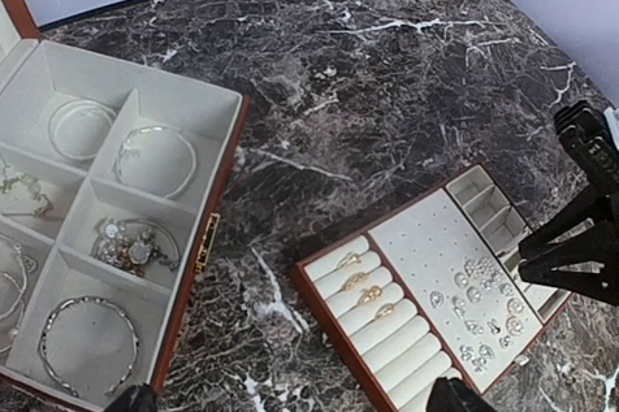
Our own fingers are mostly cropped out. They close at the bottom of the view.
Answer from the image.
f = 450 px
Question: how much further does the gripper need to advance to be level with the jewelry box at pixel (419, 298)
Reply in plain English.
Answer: Along the gripper's pointing direction, the jewelry box at pixel (419, 298) lies ahead of the fingertips by 17 centimetres.

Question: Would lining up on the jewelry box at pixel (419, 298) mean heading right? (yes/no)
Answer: yes

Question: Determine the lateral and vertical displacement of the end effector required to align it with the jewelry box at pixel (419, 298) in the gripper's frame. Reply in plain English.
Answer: Aligning the claw with the jewelry box at pixel (419, 298) in the end effector's frame takes 9 centimetres to the right and 12 centimetres down.

